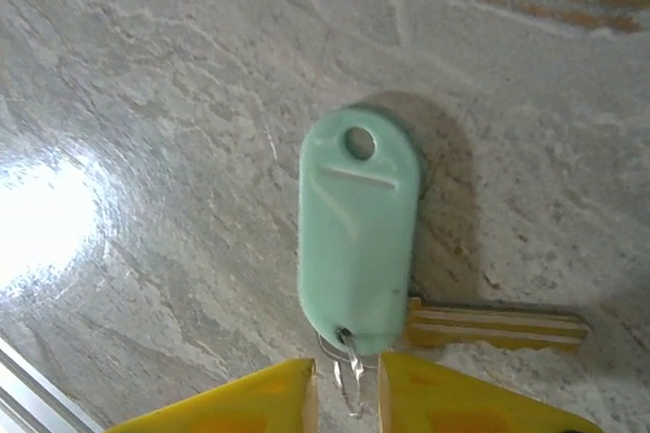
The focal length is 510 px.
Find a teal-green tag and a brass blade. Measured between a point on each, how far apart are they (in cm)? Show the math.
Teal-green tag: pixel (359, 233), depth ≈ 9.1 cm
Brass blade: pixel (497, 328), depth ≈ 8.9 cm
Offset across the image ≈ 3.0 cm
Depth offset = 9.1 - 8.9 = 0.2 cm
Straight-line distance = sqrt(offset across the image^2 + depth offset^2) = sqrt(3.0^2 + 0.2^2) = 3.0 cm
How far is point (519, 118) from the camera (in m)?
0.074
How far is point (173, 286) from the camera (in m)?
0.128
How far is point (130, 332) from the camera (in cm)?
14.7
